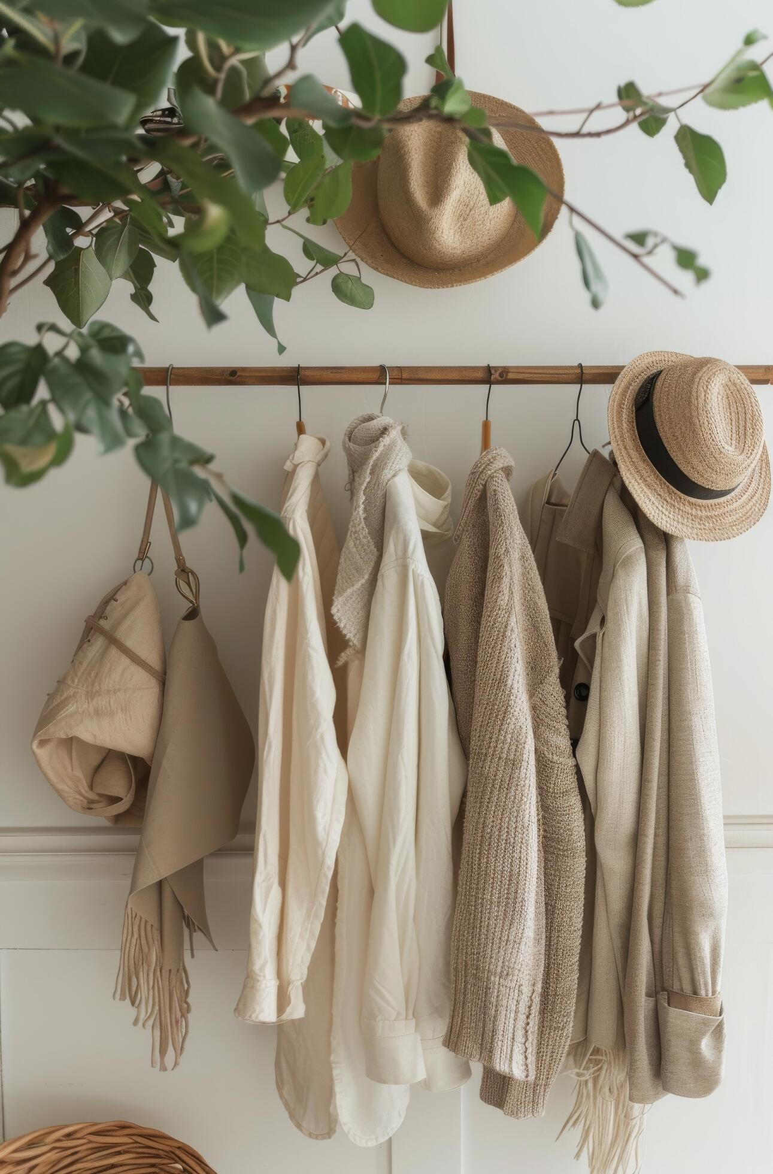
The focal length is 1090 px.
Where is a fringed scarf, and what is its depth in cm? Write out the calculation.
Pixel: (181, 832)
Opposite edges: (152, 1065), (195, 604)
Apparent size = sqrt((195 - 152)^2 + (1065 - 604)^2) = 463 px
Physical size: about 55.5 cm
Distance from the camera = focal length * physical size / apparent size = 1090 * 55.5 / 463 = 130.7 cm
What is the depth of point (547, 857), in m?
1.18
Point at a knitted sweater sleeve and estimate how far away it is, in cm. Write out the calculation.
Pixel: (497, 822)
Opposite edges: (493, 479), (502, 1071)
Apparent size = sqrt((502 - 493)^2 + (1071 - 479)^2) = 592 px
Physical size: about 61.7 cm
Distance from the camera = focal length * physical size / apparent size = 1090 * 61.7 / 592 = 113.6 cm
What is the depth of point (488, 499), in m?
1.22
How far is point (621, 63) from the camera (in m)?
1.40
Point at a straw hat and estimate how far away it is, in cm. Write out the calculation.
Pixel: (443, 202)
Opposite edges: (345, 239), (558, 160)
Apparent size = sqrt((558 - 345)^2 + (239 - 160)^2) = 227 px
Physical size: about 27.2 cm
Distance from the camera = focal length * physical size / apparent size = 1090 * 27.2 / 227 = 130.6 cm
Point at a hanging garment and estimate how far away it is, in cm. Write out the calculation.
Pixel: (382, 821)
Opposite edges: (365, 1144), (400, 427)
Apparent size = sqrt((400 - 365)^2 + (1144 - 427)^2) = 718 px
Physical size: about 77.9 cm
Distance from the camera = focal length * physical size / apparent size = 1090 * 77.9 / 718 = 118.3 cm
